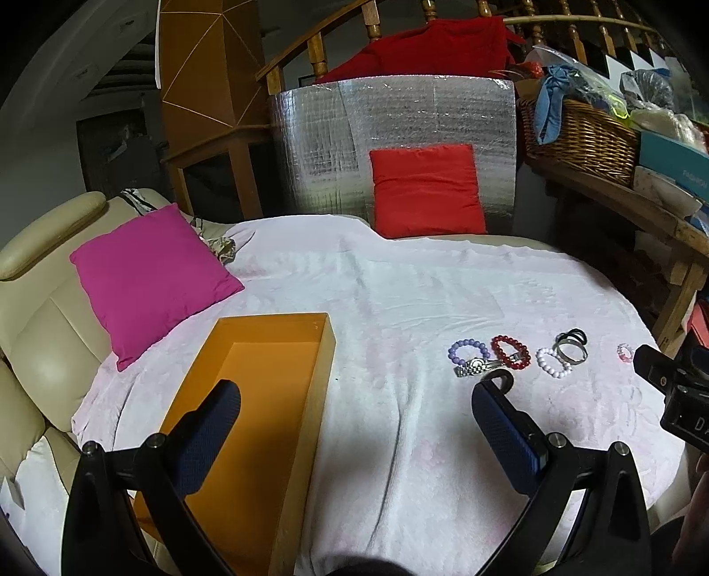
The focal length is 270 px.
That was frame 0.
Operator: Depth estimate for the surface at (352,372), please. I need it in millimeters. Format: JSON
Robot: {"answer_mm": 390}
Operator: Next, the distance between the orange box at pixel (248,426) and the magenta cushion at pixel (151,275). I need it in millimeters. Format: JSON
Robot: {"answer_mm": 463}
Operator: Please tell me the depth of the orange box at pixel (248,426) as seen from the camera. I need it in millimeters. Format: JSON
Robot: {"answer_mm": 321}
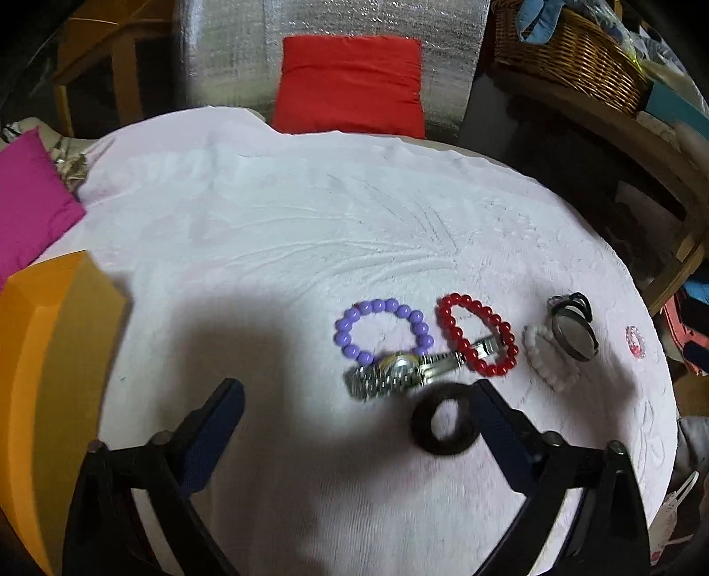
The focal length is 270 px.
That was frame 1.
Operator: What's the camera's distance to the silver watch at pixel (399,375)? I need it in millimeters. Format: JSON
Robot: {"answer_mm": 158}
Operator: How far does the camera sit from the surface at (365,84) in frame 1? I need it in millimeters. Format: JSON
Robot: {"answer_mm": 541}
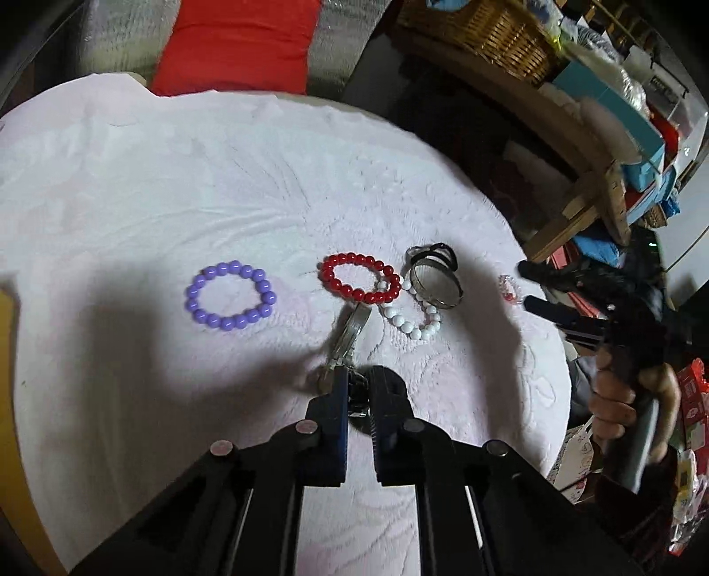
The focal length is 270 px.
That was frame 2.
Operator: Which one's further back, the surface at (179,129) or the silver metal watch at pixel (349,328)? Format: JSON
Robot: {"answer": "surface at (179,129)"}
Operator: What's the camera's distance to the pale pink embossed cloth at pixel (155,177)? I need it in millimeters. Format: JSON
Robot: {"answer_mm": 199}
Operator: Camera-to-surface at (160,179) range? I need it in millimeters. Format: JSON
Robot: {"answer_mm": 200}
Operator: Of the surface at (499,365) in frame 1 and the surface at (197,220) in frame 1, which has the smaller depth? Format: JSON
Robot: {"answer": "surface at (499,365) in frame 1"}
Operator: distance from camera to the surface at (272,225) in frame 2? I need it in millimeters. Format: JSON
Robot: {"answer_mm": 219}
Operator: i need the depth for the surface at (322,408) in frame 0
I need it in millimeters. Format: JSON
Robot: {"answer_mm": 332}
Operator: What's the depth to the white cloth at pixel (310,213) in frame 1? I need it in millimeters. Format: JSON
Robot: {"answer_mm": 261}
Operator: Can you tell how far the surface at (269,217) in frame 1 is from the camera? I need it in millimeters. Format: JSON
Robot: {"answer_mm": 255}
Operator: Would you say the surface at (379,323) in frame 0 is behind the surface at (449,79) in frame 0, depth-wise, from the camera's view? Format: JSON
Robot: {"answer": false}
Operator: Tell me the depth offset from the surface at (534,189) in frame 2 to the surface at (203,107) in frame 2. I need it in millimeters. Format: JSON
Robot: {"answer_mm": -287}
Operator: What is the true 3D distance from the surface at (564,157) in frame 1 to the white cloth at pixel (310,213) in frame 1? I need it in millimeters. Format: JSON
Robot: {"answer_mm": 902}
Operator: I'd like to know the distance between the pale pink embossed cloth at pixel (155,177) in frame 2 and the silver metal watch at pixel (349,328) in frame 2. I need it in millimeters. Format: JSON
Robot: {"answer_mm": 247}
